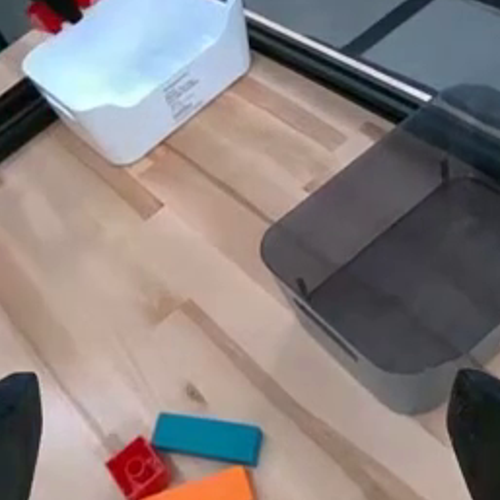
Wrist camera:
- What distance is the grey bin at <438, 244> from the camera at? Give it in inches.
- 18.0 in
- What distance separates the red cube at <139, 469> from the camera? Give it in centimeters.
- 42.0 cm
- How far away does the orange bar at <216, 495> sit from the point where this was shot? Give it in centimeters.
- 39.7 cm
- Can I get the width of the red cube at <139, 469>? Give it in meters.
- 0.032 m
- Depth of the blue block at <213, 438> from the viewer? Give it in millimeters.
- 419 mm
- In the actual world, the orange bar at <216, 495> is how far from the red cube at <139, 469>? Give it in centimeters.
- 5.7 cm
